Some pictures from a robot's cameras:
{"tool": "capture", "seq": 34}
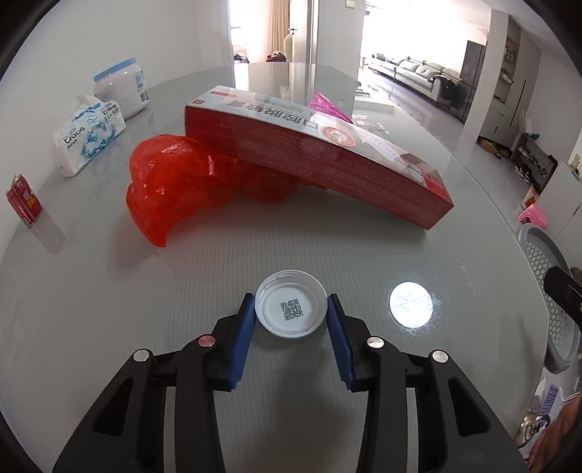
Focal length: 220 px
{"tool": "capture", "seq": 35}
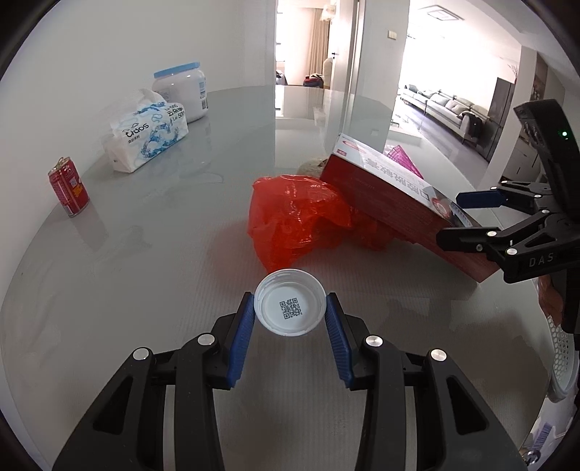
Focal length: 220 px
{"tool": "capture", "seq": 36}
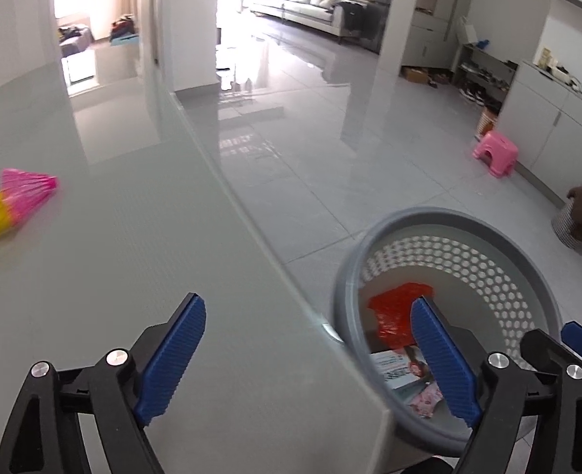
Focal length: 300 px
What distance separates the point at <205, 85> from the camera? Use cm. 208 cm
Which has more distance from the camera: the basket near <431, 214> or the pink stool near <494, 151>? the pink stool
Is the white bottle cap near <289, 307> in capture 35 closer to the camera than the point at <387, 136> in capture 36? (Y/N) Y
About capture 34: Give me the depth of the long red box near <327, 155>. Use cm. 13 cm
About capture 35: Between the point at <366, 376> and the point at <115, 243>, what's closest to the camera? the point at <366, 376>
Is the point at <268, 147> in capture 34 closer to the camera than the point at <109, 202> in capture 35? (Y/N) Y
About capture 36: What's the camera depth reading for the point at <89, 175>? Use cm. 28 cm
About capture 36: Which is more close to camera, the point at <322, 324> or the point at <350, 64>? the point at <322, 324>
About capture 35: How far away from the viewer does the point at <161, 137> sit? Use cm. 32 cm
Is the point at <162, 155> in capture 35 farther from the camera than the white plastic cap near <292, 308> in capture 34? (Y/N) Y
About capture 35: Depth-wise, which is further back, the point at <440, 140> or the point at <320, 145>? the point at <440, 140>
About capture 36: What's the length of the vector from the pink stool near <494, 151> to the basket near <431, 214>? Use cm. 195 cm
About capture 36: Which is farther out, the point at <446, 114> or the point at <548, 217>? the point at <446, 114>
